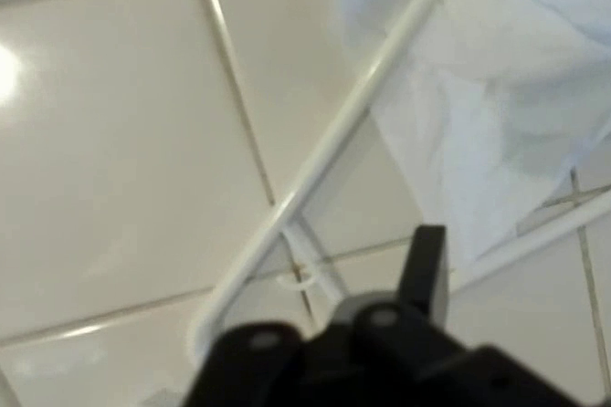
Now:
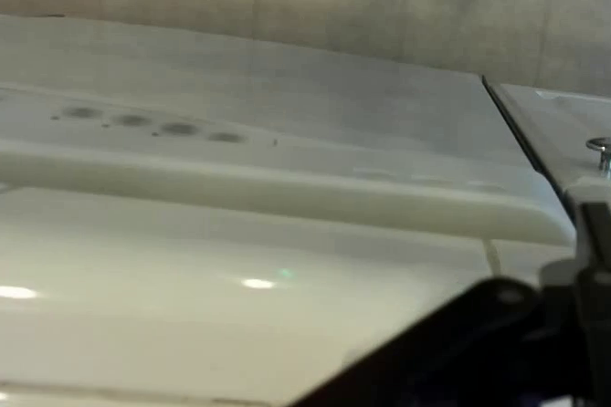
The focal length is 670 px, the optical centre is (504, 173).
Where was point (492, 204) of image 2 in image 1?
out of view
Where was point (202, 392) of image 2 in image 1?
out of view
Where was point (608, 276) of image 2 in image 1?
on the gripper
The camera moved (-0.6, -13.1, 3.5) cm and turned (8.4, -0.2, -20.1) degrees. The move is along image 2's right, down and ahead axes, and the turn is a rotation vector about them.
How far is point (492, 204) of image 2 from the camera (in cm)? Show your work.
Same point in image 1: out of view, so can't triangulate
Estimated depth ≈ 25.3 cm
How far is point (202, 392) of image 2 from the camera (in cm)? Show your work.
Same point in image 1: out of view, so can't triangulate
Estimated depth ≈ 19.0 cm
